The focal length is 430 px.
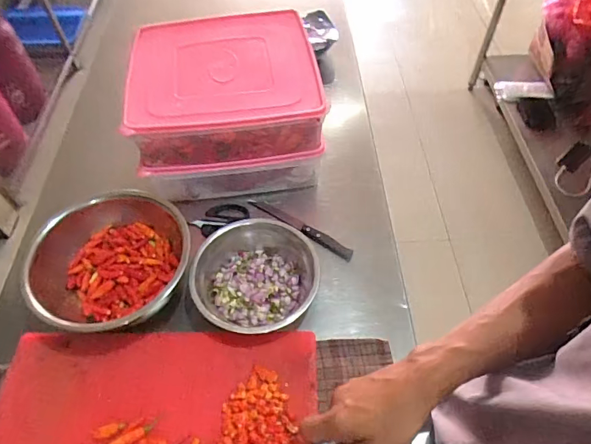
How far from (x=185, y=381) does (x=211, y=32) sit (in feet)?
1.902

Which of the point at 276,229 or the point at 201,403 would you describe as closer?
the point at 201,403

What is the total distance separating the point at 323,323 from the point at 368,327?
63 millimetres

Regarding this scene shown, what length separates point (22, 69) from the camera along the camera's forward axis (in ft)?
6.824

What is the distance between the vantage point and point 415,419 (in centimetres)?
39.5

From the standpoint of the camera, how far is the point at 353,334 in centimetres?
59.2

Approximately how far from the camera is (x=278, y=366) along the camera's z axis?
544 mm

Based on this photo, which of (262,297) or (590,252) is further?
(262,297)

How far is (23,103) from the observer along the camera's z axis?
7.244 ft

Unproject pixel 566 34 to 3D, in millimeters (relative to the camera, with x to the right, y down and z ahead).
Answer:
(1040, -718, 1651)

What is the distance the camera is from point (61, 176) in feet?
2.958

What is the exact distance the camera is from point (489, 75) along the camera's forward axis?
2.197m

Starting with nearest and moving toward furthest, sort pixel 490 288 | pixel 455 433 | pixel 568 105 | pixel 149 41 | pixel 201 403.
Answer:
1. pixel 455 433
2. pixel 201 403
3. pixel 149 41
4. pixel 568 105
5. pixel 490 288

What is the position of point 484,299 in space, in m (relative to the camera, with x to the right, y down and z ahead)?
(0.885, 0.361, 2.001)

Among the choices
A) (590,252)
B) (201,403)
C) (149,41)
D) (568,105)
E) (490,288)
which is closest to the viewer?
(590,252)

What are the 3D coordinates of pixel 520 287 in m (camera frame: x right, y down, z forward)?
(0.219, 0.063, 0.414)

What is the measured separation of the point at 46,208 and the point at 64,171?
84mm

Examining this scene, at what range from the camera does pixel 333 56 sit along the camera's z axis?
1004 mm

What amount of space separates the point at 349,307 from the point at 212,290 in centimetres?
19.9

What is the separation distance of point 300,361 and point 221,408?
4.35 inches

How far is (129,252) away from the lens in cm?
65.0

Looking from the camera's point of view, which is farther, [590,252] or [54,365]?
[54,365]

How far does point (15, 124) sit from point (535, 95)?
83.30 inches
